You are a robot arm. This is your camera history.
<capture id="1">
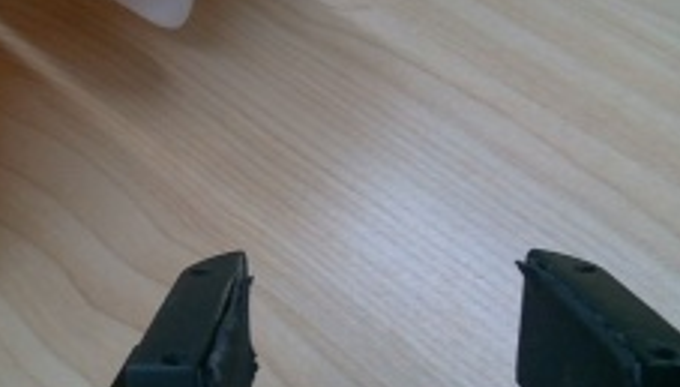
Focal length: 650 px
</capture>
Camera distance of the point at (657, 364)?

The distance from the camera to the point at (657, 364) comes out to 6.8 cm.

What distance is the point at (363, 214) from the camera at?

The distance between the lens and the point at (363, 214) is 17.9 cm.

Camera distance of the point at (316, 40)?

Seen from the camera, the point at (316, 40) lies at a depth of 21.7 cm.

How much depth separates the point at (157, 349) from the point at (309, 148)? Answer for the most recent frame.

Relative to the point at (157, 349), the point at (309, 148) is further back by 12.1 cm.

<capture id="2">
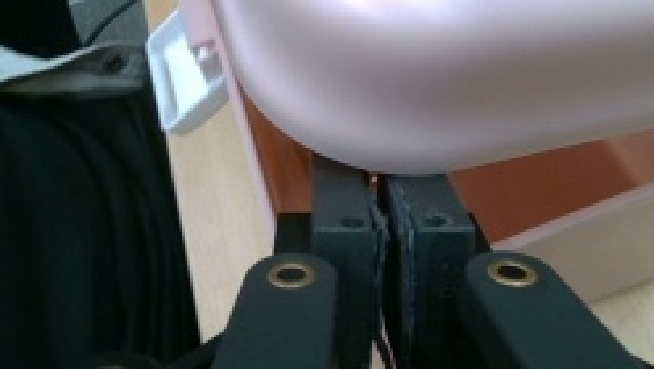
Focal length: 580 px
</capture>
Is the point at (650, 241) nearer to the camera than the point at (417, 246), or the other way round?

When the point at (417, 246) and the point at (650, 241) are compared by distance to the camera, the closer is the point at (417, 246).

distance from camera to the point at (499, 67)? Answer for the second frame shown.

Seen from the camera, the point at (499, 67) lies at a depth of 7.9 cm.

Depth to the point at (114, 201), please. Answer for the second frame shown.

The estimated depth of the point at (114, 201) from the camera is 31.2 cm.

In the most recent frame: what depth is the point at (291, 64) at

From the look of it, the point at (291, 64) is 8.5 cm from the camera.

